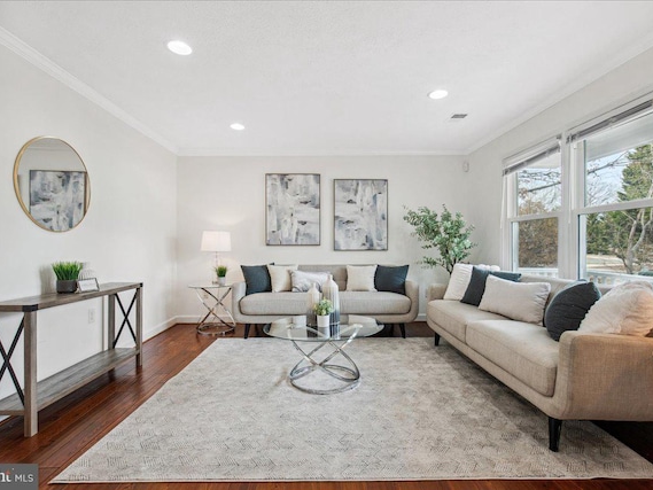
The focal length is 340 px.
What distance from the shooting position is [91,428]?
6.83 ft

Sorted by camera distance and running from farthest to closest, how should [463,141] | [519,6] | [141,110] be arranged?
[463,141]
[141,110]
[519,6]

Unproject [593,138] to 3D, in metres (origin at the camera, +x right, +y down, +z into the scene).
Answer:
(2.25, -0.90, 2.82)

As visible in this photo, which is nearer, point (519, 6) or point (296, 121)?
point (519, 6)

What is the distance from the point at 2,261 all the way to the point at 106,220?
3.76ft

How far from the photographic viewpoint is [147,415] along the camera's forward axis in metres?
2.21

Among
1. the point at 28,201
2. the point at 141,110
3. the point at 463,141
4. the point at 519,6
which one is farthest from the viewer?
the point at 463,141

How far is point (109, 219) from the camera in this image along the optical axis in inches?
131

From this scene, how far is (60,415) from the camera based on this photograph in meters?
2.24

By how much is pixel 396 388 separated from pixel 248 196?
343 centimetres

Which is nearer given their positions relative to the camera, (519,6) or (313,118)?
(519,6)

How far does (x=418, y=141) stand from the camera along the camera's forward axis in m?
4.58

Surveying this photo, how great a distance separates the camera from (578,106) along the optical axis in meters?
2.89

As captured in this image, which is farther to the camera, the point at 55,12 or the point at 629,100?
the point at 629,100

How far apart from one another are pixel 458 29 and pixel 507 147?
2.23 metres

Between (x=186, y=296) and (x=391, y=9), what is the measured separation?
14.3ft

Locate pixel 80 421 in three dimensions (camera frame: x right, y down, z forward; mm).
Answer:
(-1587, 1141, 2163)

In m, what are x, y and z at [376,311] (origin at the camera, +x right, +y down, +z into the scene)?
(0.61, 0.81, 4.09)

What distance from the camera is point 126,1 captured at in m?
1.90

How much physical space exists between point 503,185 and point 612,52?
1.77 meters

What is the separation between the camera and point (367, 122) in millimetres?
3823

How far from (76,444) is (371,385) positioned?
1.94 m

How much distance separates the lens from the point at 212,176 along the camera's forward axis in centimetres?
496
